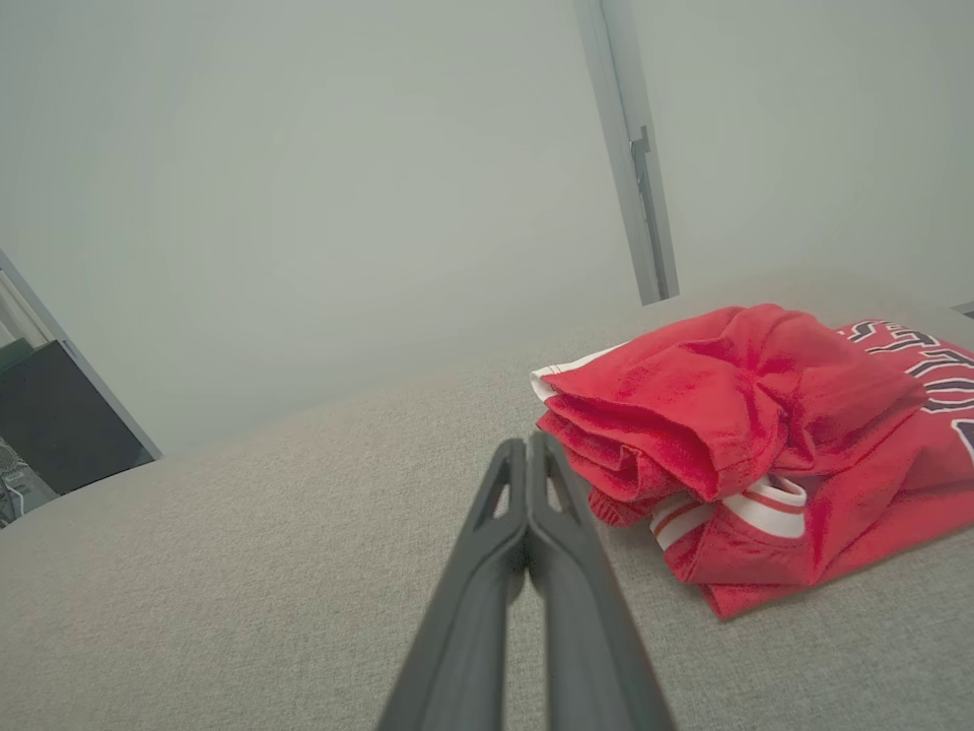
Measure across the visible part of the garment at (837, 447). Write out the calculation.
Real size ≈ 13.6 cm
Edge pixels: (787, 310), (879, 559)
Apparent size = sqrt((879 - 787)^2 + (559 - 310)^2) = 265 px
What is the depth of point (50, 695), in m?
0.321
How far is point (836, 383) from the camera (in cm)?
22.8
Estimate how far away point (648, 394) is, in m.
0.254
